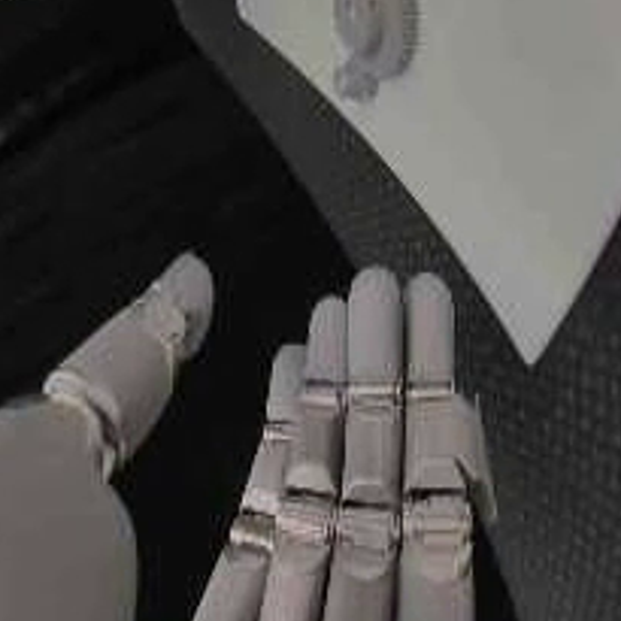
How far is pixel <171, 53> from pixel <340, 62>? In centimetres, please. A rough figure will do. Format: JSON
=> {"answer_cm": 122}
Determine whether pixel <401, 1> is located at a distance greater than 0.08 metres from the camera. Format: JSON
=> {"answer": true}
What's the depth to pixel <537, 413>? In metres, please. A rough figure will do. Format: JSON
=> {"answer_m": 0.21}
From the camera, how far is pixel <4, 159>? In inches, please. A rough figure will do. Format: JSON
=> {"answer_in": 45}
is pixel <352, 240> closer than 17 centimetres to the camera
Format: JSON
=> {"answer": false}
